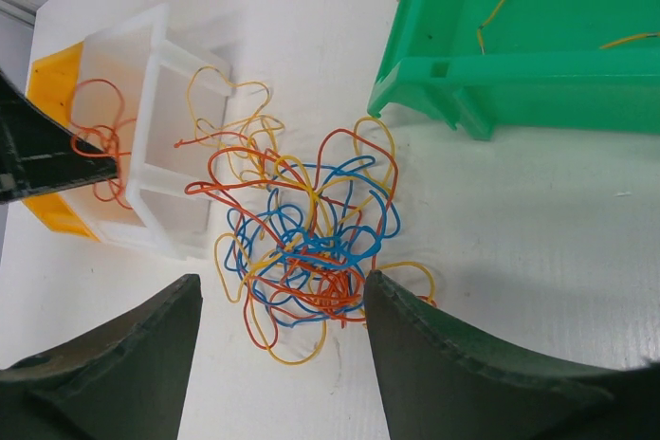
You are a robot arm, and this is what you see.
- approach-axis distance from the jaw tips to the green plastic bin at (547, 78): 1.8 inches
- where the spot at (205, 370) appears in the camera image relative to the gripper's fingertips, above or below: below
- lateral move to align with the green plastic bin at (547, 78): 3.5 inches to the right
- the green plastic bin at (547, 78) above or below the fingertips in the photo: above
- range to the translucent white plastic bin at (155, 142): 12.1 inches
